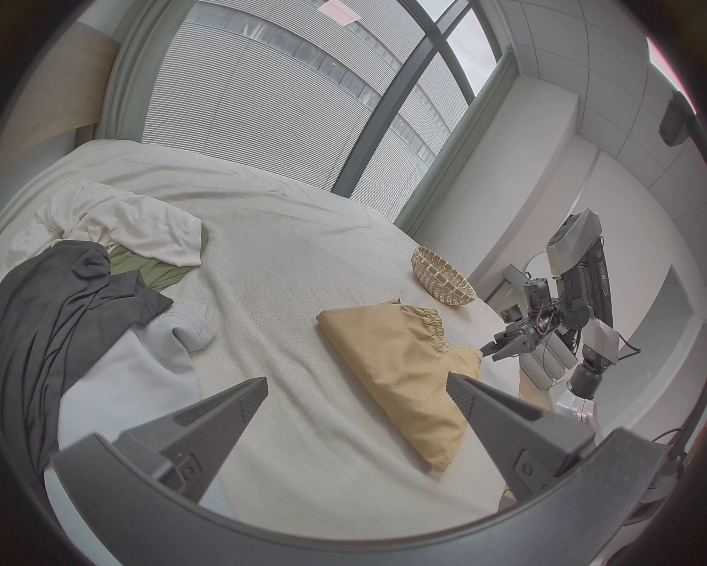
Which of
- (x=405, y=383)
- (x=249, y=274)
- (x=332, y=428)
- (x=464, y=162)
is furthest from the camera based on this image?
(x=464, y=162)

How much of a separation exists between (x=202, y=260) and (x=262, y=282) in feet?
0.326

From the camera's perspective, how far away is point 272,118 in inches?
32.74

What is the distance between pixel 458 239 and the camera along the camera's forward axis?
182.0 cm

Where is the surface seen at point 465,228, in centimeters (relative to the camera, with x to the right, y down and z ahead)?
(116.8, -57.0, 176.3)

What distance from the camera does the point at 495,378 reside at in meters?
0.383

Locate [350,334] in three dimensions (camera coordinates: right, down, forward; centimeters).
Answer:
(-0.4, 6.7, 24.5)

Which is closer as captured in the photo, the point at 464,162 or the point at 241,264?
the point at 241,264

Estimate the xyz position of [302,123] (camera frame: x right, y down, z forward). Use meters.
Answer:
(-0.312, -0.995, 0.947)

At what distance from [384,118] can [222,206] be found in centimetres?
132.6

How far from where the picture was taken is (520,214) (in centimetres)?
150.1

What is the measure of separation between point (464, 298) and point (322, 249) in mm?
445

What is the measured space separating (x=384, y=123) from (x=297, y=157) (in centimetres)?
66.6

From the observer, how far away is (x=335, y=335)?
0.244 metres

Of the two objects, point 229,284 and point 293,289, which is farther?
point 293,289

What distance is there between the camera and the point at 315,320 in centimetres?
27.6

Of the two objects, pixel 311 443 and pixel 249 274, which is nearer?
pixel 311 443

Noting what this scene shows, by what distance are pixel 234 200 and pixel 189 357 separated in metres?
0.428

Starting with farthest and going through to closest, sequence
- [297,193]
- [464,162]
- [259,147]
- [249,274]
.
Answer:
[464,162]
[259,147]
[297,193]
[249,274]

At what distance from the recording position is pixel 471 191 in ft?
5.467

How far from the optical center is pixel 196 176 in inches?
16.62

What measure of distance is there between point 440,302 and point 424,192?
57.48 inches

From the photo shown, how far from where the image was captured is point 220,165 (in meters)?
0.632
